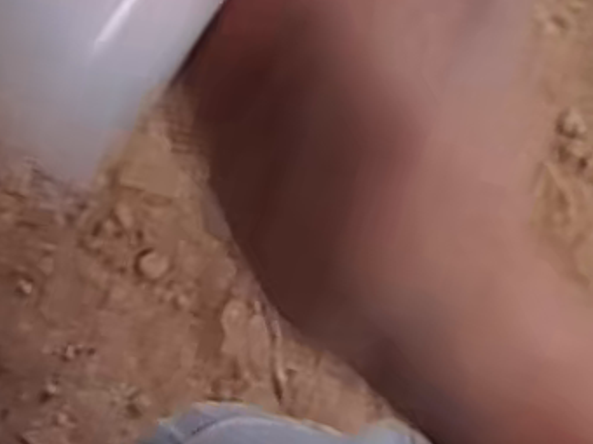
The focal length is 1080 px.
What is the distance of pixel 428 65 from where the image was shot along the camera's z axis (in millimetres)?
194

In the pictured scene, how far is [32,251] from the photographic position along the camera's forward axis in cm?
75.2

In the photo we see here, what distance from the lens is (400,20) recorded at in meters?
0.192

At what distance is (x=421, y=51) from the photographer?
0.194 metres

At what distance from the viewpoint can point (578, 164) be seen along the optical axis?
0.838 metres

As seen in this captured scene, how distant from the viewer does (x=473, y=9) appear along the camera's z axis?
20.8cm

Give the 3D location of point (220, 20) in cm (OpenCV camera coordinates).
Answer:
(-1.4, -3.6, 19.5)

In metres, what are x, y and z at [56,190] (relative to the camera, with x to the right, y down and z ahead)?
(-0.172, -0.023, 0.759)

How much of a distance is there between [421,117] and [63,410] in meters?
0.612

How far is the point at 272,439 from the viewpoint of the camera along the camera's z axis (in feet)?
1.226

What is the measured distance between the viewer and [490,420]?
0.813 feet

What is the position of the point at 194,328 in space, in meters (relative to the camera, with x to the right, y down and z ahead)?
(-0.074, 0.077, 0.771)

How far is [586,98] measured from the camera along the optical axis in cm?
85.1

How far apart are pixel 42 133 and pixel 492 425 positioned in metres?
0.568
